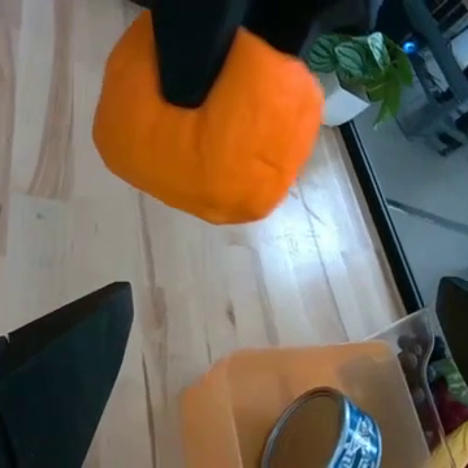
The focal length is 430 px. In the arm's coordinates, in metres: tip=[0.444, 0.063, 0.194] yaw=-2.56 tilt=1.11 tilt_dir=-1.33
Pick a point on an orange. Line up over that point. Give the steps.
Orange: at (212, 124)
Going straight down, the gripper lands at: (77, 434)
Gap right in the picture: about -0.031 m (as if seen from straight overhead; perspective puts the point's pixel right of the landing spot)
Gap up in the picture: about 0.043 m
Picture right, in the arm's axes = (cos(yaw), sin(yaw)) = (cos(-2.56), sin(-2.56)) = (-0.836, -0.549)
Picture up, in the arm's axes = (-sin(yaw), cos(yaw)) = (0.549, -0.836)
Move = gap right * picture right + gap up * picture up = -0.031 * (-0.836, -0.549) + 0.043 * (0.549, -0.836) = (0.050, -0.019) m
New position = tip + move = (0.444, 0.063) + (0.050, -0.019) = (0.494, 0.044) m
Length of the move = sqrt(0.050^2 + (-0.019)^2) = 0.053 m
Lined up before moving (within 0.02 m)? 0.053 >= 0.02, so no
